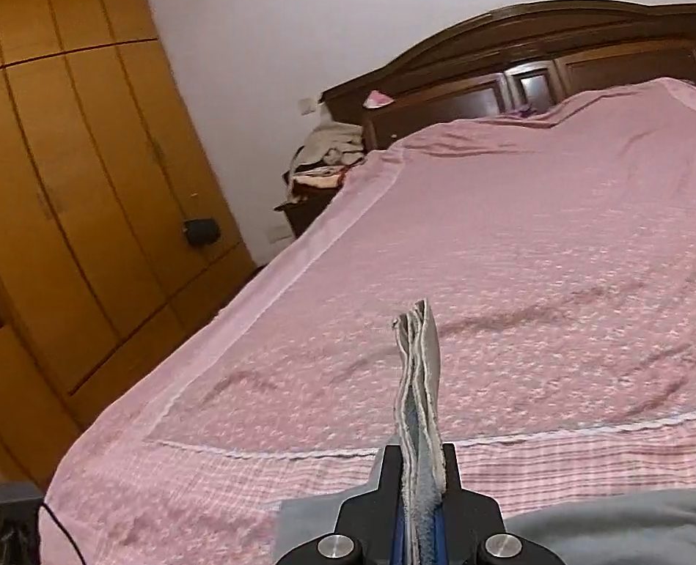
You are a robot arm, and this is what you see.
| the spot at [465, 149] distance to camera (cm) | 167.1 |
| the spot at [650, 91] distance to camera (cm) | 145.8 |
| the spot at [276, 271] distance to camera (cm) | 117.0 |
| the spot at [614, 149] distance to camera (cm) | 104.0 |
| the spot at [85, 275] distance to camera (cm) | 195.5 |
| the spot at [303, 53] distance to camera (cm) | 236.9 |
